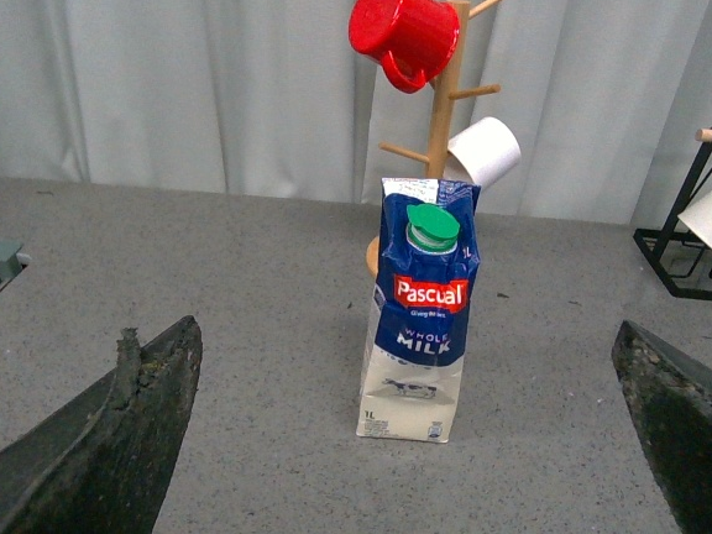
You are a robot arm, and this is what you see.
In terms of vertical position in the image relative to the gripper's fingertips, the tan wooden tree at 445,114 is further up.
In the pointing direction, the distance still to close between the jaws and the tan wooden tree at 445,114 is 40.4 cm.
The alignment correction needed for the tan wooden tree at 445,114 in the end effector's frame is 7.6 cm to the right and 6.3 cm down.
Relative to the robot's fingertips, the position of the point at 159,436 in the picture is lower.
